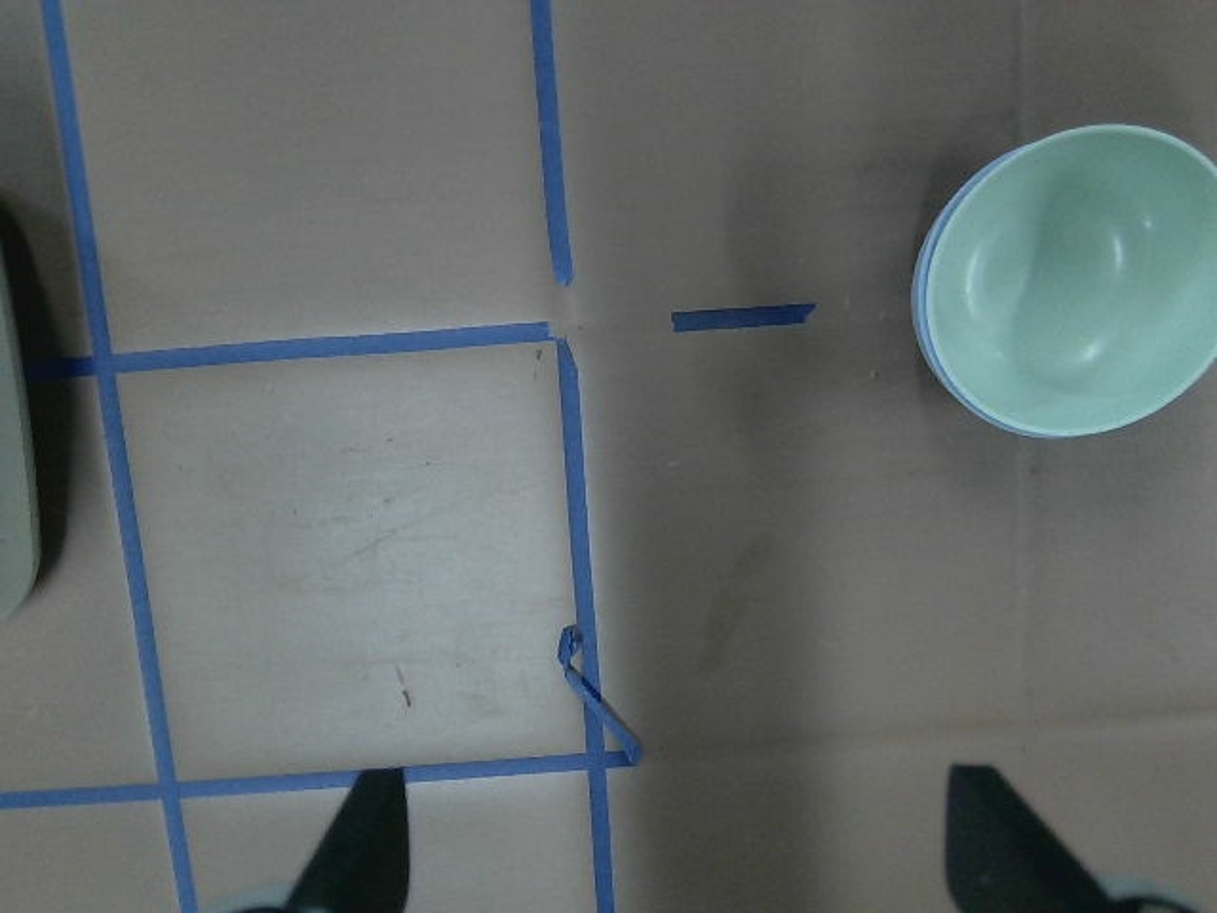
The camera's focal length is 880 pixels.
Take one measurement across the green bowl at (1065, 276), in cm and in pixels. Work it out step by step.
Real span ≈ 13.4 cm
Edges: (1063, 132), (1063, 436)
Span in the image = 436 - 132 = 304 px
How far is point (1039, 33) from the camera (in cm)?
43.7
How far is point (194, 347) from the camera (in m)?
0.46
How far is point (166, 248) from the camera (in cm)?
44.8
